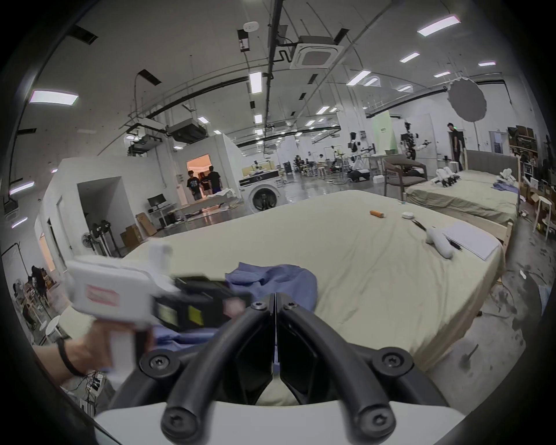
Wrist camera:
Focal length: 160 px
[request] Tell which is farther away: the spot at pixel (222, 193) or the spot at pixel (323, 275).
[1] the spot at pixel (323, 275) [2] the spot at pixel (222, 193)
[reply] 2
[request] Hey, which is nearer the camera, the spot at pixel (248, 243) or the spot at pixel (217, 160)?
[1] the spot at pixel (248, 243) [2] the spot at pixel (217, 160)
[reply] 1
[request] If I drew a straight line from the spot at pixel (217, 160) to the spot at pixel (359, 275), how long would it be?
[1] 3655 mm [2] 7449 mm
[reply] 2
